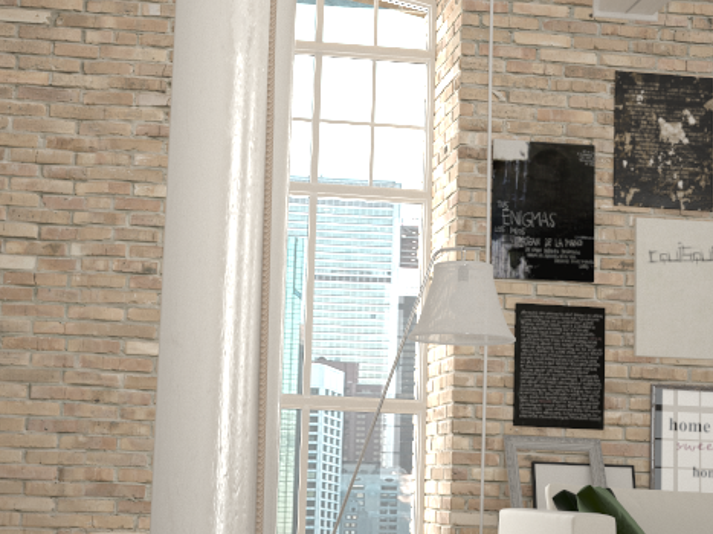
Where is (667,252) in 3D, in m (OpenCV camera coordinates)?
(1.74, -0.08, 7.74)

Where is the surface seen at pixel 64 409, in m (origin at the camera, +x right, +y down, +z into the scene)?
(-1.54, 0.75, 7.07)

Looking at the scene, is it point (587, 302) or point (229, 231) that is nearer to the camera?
point (229, 231)

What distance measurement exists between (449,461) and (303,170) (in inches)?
78.6

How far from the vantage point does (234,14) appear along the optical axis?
2.59 metres

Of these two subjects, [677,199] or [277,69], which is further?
[677,199]

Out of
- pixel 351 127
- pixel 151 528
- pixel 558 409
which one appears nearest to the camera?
pixel 151 528

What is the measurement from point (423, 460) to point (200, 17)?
5.69 m

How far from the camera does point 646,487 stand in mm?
7550

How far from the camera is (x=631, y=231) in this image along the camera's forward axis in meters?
7.76

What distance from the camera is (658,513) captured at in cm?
617

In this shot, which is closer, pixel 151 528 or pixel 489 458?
pixel 151 528

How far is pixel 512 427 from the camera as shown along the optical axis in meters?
7.46

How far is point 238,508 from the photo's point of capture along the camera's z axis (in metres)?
2.45

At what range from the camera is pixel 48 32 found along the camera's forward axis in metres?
7.37

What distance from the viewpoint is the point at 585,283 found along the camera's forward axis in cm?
766

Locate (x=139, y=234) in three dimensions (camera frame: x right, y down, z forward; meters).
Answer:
(-1.17, -0.18, 7.28)

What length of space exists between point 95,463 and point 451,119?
2.80 metres

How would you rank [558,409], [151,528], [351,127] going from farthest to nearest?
[351,127]
[558,409]
[151,528]

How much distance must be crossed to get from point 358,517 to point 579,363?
158 centimetres

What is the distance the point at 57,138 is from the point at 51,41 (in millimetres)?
535

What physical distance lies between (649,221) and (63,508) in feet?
11.8

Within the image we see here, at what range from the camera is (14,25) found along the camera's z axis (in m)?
7.35
